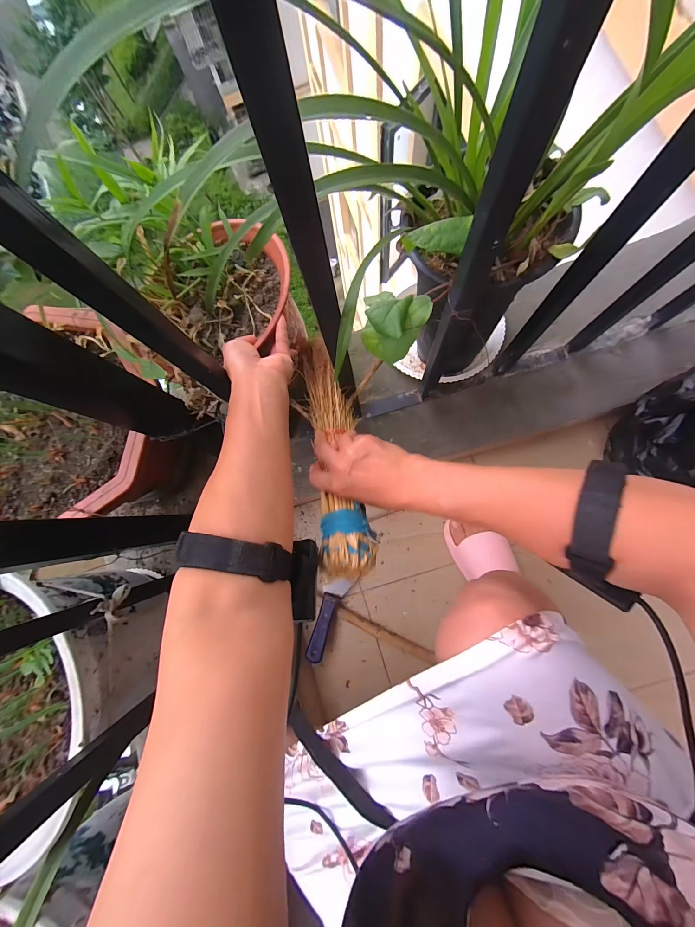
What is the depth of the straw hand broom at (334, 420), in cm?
38.9
